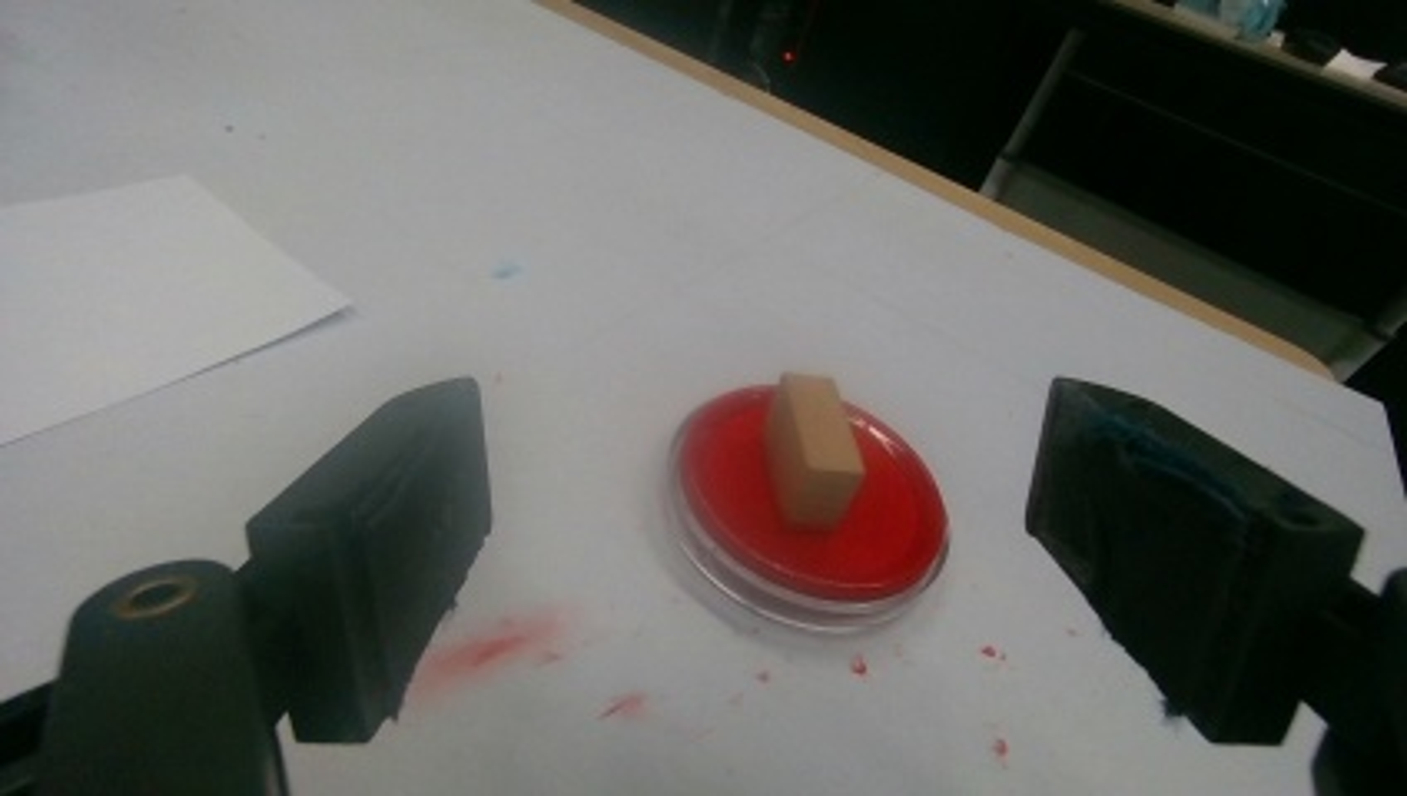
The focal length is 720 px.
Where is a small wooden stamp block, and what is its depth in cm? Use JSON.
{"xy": [814, 449], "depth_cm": 17.2}
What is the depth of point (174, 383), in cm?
18.8
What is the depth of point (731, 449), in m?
0.200
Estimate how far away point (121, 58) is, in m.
0.314
